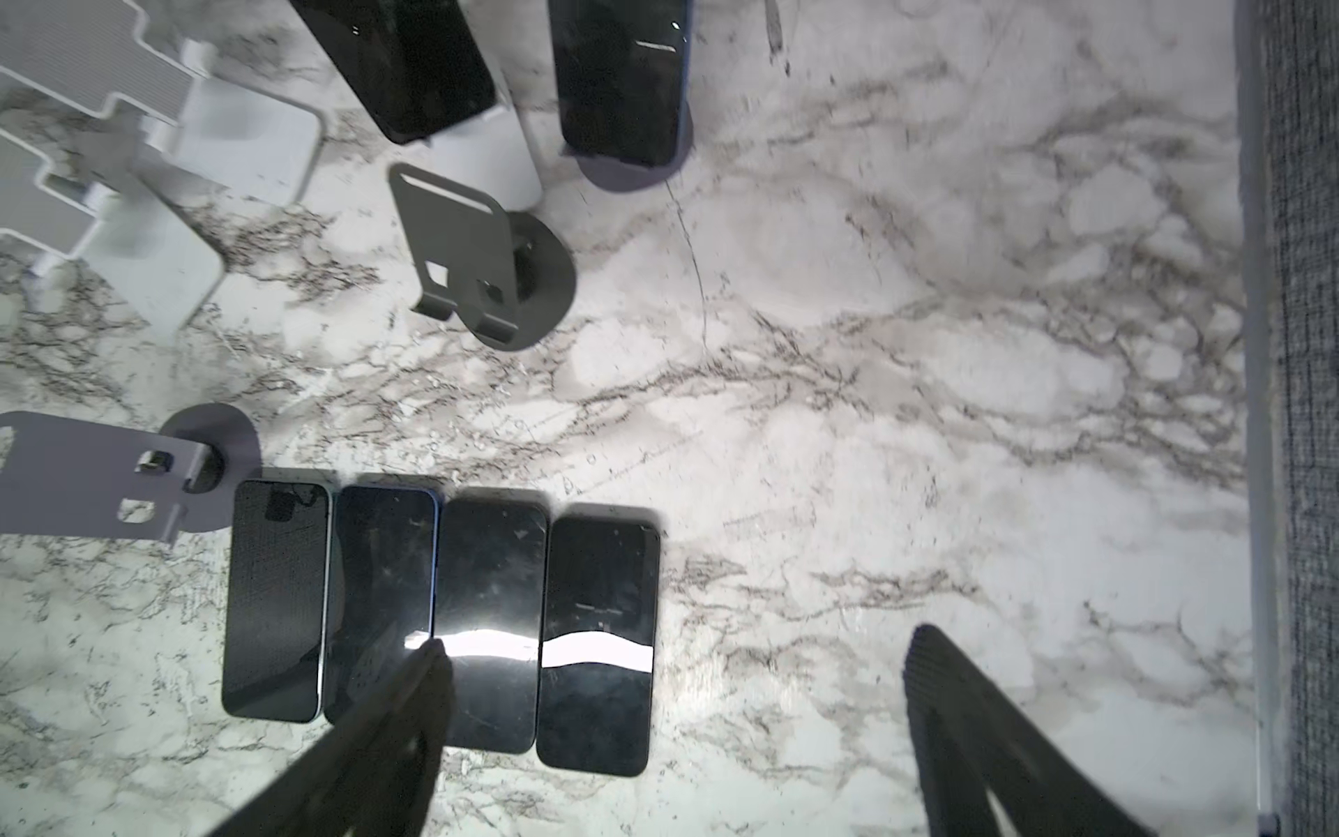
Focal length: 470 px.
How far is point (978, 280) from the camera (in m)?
0.297
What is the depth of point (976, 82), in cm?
30.4
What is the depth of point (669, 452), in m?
0.305
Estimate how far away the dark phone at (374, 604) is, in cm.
31.6
